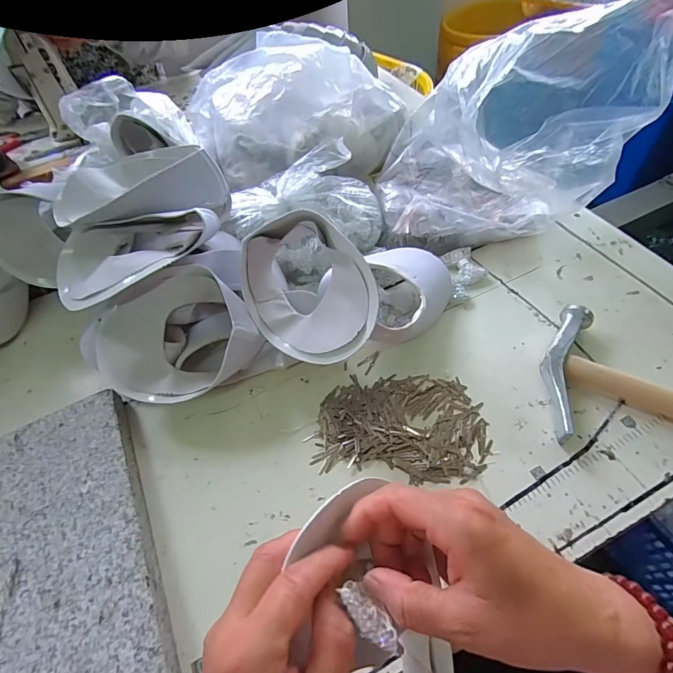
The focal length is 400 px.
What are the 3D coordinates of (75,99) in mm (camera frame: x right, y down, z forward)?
(-307, -279, 470)

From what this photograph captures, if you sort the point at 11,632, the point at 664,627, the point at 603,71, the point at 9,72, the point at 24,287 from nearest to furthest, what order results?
the point at 664,627 → the point at 11,632 → the point at 603,71 → the point at 24,287 → the point at 9,72

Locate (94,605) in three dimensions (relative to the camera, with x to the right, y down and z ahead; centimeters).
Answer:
(-17.7, 19.7, 29.3)

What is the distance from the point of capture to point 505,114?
506 millimetres

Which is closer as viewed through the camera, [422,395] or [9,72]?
[422,395]

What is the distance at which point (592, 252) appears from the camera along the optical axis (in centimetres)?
47.9

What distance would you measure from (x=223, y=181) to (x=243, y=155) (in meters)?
0.109

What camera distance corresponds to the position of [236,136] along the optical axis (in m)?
0.531

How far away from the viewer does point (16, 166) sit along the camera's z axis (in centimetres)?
64.8

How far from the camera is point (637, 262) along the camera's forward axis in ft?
1.520

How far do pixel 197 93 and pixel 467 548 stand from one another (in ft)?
2.277

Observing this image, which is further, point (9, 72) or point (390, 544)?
point (9, 72)

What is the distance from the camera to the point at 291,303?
41.1cm

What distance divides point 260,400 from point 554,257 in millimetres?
384

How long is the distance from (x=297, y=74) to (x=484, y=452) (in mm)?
502

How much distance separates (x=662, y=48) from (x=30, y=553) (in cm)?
69.5

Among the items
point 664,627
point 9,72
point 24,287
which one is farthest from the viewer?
point 9,72

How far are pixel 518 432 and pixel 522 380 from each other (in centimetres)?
5.6

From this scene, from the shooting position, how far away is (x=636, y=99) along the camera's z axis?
41.6 cm

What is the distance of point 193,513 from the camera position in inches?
13.78

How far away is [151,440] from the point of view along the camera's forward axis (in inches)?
15.59

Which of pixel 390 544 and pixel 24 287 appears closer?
pixel 390 544

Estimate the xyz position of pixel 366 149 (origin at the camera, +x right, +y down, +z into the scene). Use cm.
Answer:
(4.2, -26.2, 56.0)
